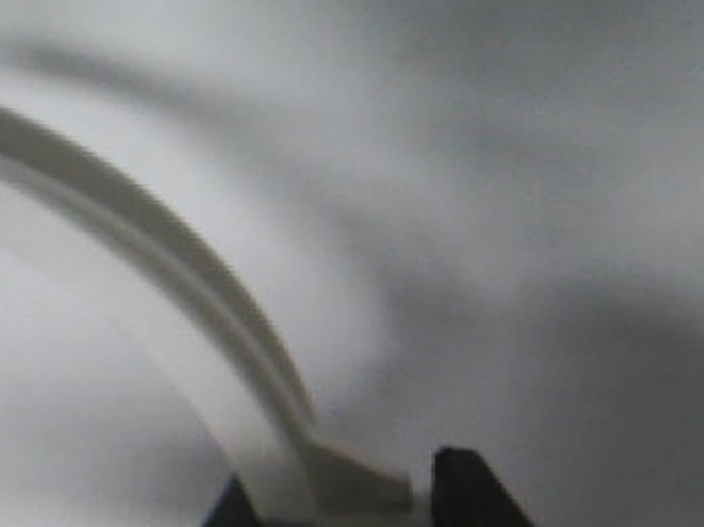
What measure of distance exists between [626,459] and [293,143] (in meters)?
0.073

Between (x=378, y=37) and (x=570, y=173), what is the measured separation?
34 millimetres

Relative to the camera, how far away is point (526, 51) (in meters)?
0.140

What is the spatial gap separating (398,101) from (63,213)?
0.066 metres

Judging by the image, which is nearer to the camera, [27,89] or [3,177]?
[3,177]

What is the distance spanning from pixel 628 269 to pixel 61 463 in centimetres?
9.5

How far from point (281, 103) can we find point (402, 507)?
0.217ft

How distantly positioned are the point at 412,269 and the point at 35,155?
69 millimetres

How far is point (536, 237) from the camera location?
0.148 metres

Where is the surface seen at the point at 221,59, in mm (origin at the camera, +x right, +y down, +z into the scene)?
(-19, -29, 140)

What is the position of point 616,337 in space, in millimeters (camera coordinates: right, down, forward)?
(41, 11, 152)

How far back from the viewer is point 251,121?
143 mm

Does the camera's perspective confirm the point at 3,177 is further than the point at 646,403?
No

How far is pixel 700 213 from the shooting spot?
0.480 ft

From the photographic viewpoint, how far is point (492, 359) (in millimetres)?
153

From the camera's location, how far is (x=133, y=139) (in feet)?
0.472

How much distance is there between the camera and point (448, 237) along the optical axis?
148 mm

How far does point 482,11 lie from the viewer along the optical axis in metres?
0.138

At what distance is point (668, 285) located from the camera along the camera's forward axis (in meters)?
0.150

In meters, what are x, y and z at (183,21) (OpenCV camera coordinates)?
(-0.024, -0.034, 0.139)

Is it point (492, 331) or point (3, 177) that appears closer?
point (3, 177)

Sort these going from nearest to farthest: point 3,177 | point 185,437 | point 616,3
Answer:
point 3,177 → point 616,3 → point 185,437

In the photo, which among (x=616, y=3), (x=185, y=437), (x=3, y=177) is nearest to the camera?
(x=3, y=177)
